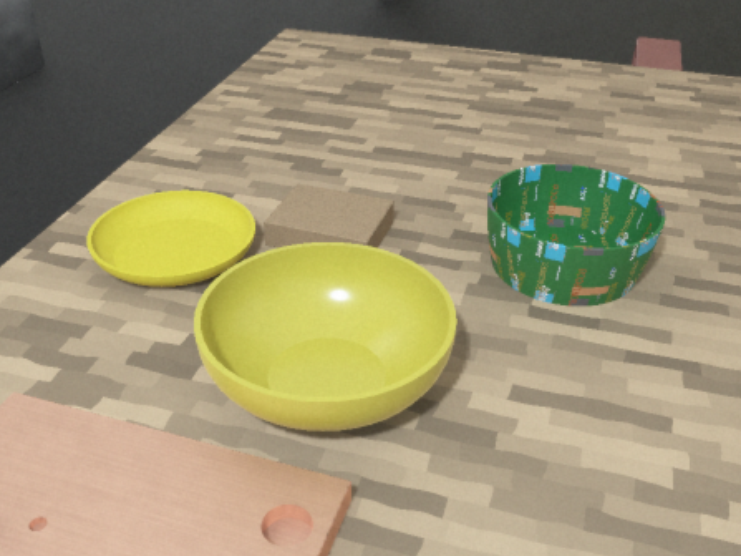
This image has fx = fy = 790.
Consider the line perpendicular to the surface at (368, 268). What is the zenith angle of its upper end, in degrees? 78
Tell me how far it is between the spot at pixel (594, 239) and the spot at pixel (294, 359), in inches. 9.2
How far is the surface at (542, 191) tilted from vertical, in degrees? 9
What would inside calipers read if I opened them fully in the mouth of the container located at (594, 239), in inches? 4.1
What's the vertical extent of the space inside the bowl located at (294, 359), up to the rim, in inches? 1.7
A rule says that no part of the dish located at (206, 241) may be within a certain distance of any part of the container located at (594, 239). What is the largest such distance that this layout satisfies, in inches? 5.9
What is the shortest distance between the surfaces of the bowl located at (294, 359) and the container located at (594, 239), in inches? 2.7
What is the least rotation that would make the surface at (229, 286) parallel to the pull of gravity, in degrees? 8
